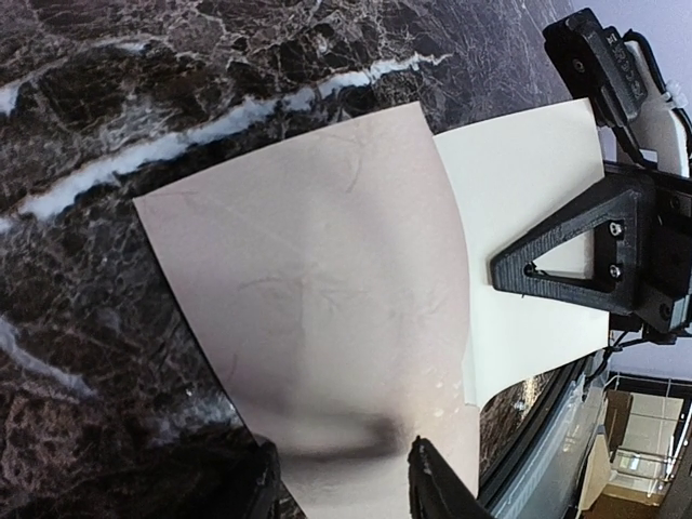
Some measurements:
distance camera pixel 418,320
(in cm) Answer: 13.0
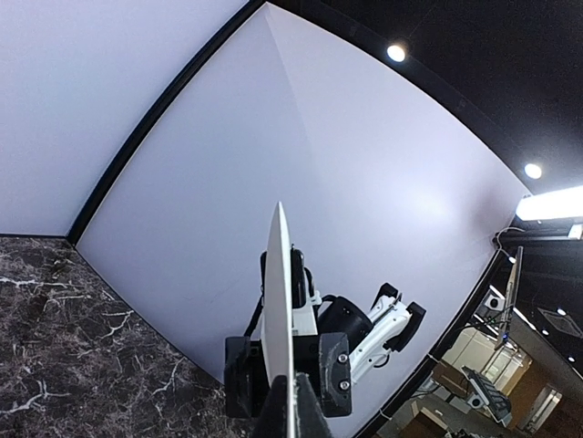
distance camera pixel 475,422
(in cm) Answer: 331.0
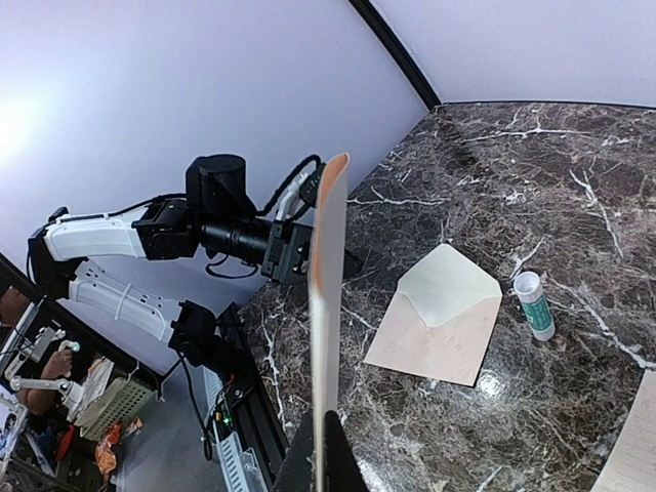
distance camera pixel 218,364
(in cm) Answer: 57.6
